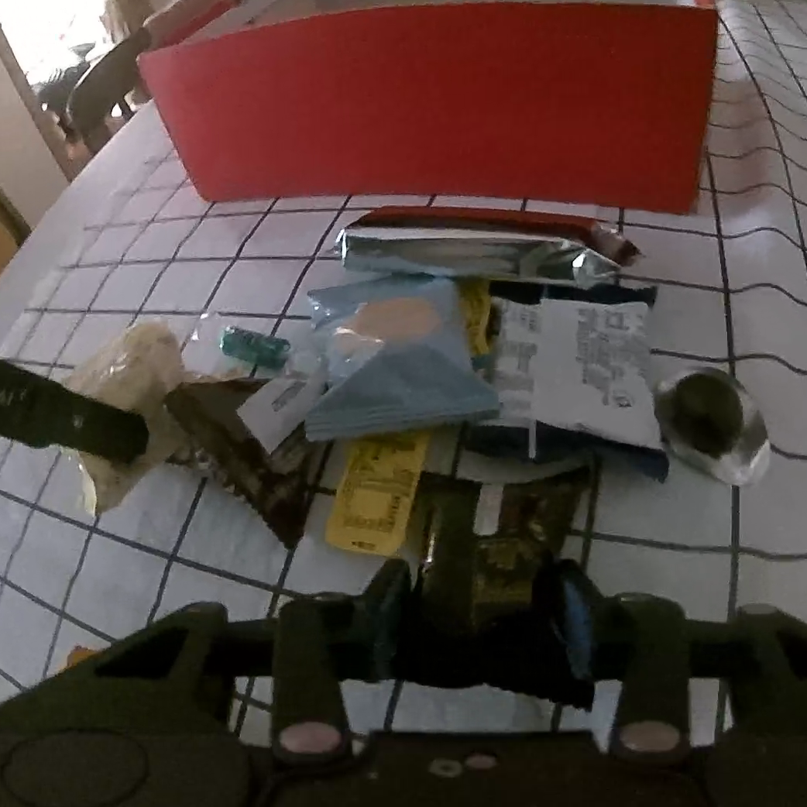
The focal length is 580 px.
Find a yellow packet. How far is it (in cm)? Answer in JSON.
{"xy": [376, 492], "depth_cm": 17.9}
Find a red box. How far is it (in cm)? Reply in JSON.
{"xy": [557, 72], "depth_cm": 19.5}
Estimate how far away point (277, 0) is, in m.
0.29
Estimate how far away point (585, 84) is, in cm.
19.8
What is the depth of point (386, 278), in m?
0.22
